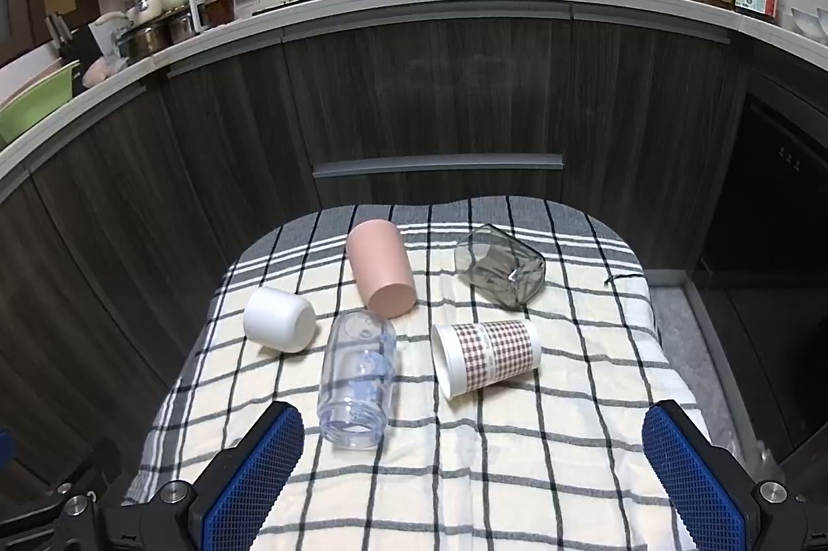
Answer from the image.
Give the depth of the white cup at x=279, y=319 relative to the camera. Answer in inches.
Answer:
15.4 in.
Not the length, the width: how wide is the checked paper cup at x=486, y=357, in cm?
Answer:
5.8 cm.
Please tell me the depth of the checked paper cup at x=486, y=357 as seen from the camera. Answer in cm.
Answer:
35.5 cm.
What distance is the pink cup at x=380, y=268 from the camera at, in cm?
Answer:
44.4 cm.
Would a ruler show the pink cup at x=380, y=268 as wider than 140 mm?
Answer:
No.
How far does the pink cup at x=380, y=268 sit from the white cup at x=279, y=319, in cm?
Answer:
12.4 cm.
